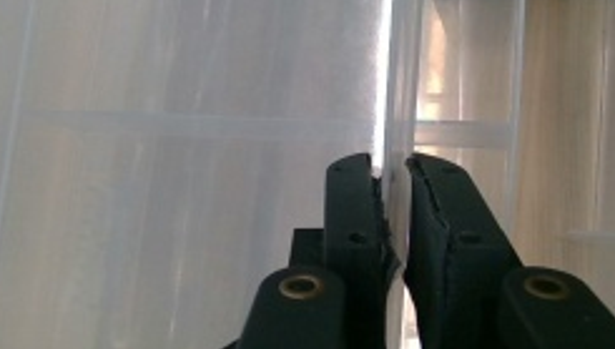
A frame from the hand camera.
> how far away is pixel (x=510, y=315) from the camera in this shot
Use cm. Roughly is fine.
Roughly 7cm from the viewpoint.
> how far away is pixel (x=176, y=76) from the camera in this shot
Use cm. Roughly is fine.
The camera is 20cm from pixel (x=176, y=76).
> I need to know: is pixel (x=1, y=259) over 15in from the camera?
no
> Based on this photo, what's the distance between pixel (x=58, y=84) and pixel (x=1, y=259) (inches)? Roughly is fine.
approx 3in
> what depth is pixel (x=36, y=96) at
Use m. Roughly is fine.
Approximately 0.23m.
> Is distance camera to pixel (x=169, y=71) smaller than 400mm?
yes
